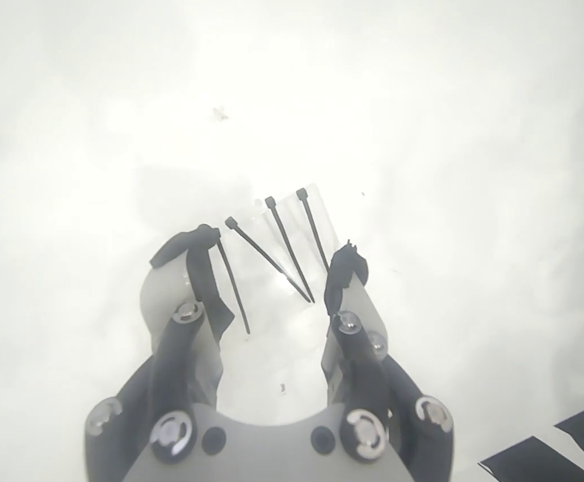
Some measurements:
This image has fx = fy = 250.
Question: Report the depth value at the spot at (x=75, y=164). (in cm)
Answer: about 15 cm

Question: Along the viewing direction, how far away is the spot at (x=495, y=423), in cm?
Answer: about 27 cm

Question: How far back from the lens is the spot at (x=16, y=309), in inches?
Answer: about 6 in

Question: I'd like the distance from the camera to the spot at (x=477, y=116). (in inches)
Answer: about 8 in

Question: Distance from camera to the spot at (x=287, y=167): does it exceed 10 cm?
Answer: yes

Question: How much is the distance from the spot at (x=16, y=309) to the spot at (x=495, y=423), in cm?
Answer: about 44 cm

